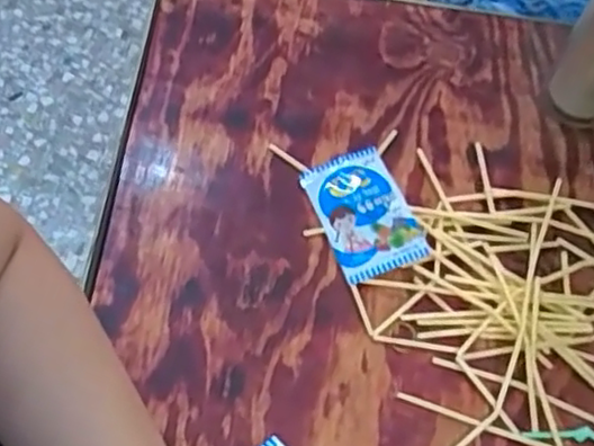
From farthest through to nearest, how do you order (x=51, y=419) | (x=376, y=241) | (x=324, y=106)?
(x=324, y=106) → (x=376, y=241) → (x=51, y=419)

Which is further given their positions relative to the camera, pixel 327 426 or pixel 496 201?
pixel 496 201

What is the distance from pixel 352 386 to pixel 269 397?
2.32 inches

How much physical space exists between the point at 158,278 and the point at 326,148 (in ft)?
0.598

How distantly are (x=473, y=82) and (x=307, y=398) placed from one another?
1.074ft

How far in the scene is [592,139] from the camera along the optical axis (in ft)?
2.125

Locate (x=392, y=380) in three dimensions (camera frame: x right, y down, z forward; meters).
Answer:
(0.067, 0.112, 0.520)

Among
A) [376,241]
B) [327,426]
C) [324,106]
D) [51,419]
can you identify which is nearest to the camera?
[51,419]

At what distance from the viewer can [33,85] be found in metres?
1.415

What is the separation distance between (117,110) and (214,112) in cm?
82.6

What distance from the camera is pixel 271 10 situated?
701mm

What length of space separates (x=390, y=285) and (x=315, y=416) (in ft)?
0.374

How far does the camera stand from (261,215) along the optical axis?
0.581m

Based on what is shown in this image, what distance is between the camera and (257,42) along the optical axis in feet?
2.219

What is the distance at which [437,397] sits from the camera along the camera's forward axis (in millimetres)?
514

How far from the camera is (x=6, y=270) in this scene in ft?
1.186

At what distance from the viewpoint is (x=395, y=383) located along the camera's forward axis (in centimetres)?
51.9

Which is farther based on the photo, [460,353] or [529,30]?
[529,30]

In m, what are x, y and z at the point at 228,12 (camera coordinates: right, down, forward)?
(-0.063, -0.193, 0.691)

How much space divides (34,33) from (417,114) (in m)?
1.088

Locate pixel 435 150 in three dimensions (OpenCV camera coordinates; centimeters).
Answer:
(12.0, -6.2, 64.3)

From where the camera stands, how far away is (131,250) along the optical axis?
55.6 cm

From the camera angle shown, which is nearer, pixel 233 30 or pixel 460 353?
pixel 460 353
